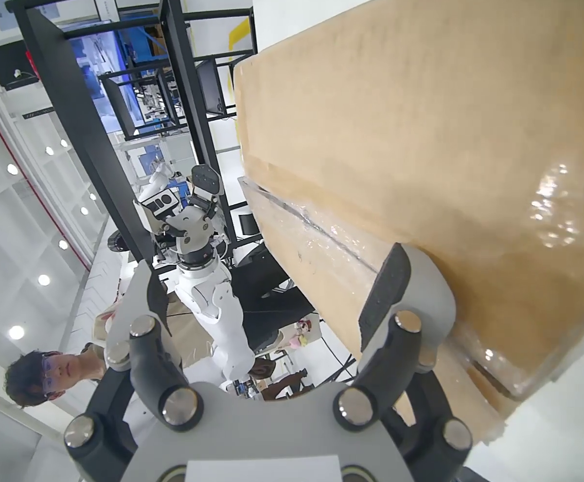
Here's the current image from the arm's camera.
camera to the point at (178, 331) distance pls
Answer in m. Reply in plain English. The z-distance from the camera to the point at (178, 331) is 0.924 meters.
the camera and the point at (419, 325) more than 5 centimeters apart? yes
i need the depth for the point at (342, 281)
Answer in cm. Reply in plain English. The z-distance from the camera to the point at (342, 281) is 17.6 centimeters.
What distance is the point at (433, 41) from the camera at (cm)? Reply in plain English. From where the picture was taken, the point at (433, 41) is about 7.5 centimeters away.
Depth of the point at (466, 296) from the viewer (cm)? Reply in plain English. The camera is separated from the point at (466, 296) by 9.3 centimeters.
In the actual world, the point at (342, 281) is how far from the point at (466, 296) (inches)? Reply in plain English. Going straight from the point at (342, 281) to the point at (466, 296) covers 3.5 inches.
